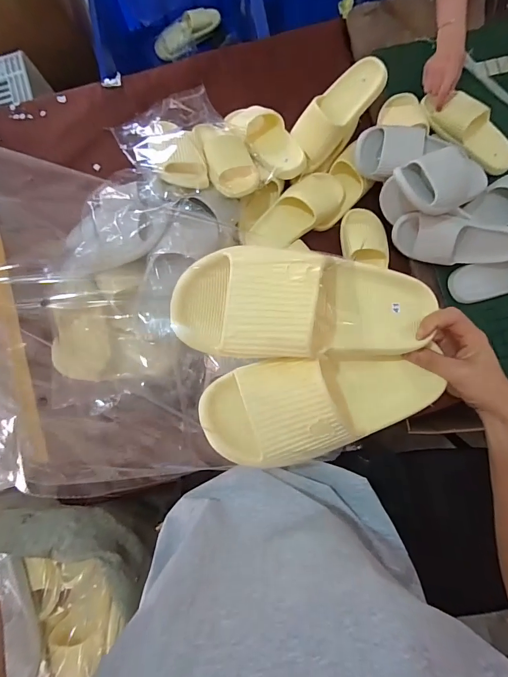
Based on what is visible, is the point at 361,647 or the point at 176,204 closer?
the point at 361,647

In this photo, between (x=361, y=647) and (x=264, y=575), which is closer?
(x=361, y=647)

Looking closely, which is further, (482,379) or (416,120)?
(416,120)

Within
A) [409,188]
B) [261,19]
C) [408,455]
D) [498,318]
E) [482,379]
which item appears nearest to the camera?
[482,379]

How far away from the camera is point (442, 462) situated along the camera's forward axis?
766 millimetres

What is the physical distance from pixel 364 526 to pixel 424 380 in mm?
174

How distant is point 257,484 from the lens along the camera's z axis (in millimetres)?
403

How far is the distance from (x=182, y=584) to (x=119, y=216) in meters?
0.638

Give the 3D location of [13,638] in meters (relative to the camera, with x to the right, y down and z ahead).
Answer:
(-0.483, 0.604, 0.739)

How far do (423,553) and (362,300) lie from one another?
654mm

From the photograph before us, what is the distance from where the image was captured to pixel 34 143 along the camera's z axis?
0.924m

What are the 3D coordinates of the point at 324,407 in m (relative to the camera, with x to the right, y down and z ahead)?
(0.063, 0.062, 0.325)

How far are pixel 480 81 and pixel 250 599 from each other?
117.6cm

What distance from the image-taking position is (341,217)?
881 mm

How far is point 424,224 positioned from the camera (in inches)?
31.39

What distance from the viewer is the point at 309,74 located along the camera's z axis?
892 mm

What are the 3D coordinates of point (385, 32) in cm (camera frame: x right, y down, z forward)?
(32.2, -75.2, 89.4)

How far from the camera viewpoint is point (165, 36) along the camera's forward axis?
152.3cm

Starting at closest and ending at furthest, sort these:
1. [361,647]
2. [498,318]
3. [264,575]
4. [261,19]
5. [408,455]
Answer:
[361,647], [264,575], [408,455], [498,318], [261,19]

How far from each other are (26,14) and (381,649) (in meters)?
1.557

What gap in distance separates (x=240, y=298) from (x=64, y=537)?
719 millimetres

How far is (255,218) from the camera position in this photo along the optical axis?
86.6cm

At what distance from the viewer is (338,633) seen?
0.220m
